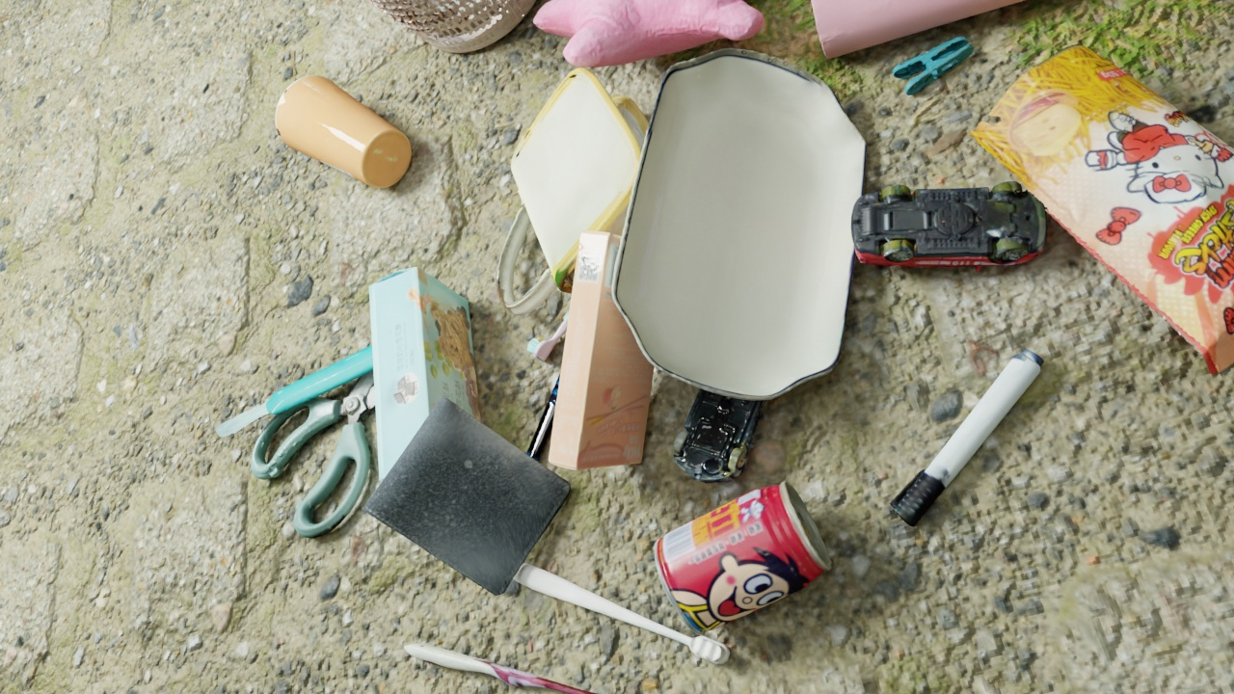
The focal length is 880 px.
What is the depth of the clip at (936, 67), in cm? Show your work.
Opposite edges: (905, 92), (973, 46)
Physical size parallel to the image plane ≈ 5.9 cm
Size in pixels = √((973 - 905)² + (92 - 46)²) = 82 px
Distance from the camera = focal length · physical size / size in pixels = 880 · 5.9 / 82 = 63.3 cm
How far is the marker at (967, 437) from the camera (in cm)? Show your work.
Opposite edges: (1037, 354), (899, 518)
Physical size parallel to the image plane ≈ 13.2 cm
Size in pixels = √((1037 - 899)² + (518 - 354)²) = 214 px
Distance from the camera = focal length · physical size / size in pixels = 880 · 13.2 / 214 = 54.3 cm
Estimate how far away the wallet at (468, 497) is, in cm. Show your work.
Opposite edges: (402, 452), (537, 541)
Physical size parallel to the image plane ≈ 11.6 cm
Size in pixels = √((537 - 402)² + (541 - 452)²) = 162 px
Distance from the camera = focal length · physical size / size in pixels = 880 · 11.6 / 162 = 63.0 cm
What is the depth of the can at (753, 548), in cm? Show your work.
Opposite edges: (666, 592), (812, 518)
Physical size parallel to the image plane ≈ 10.3 cm
Size in pixels = √((812 - 666)² + (592 - 518)²) = 164 px
Distance from the camera = focal length · physical size / size in pixels = 880 · 10.3 / 164 = 55.3 cm
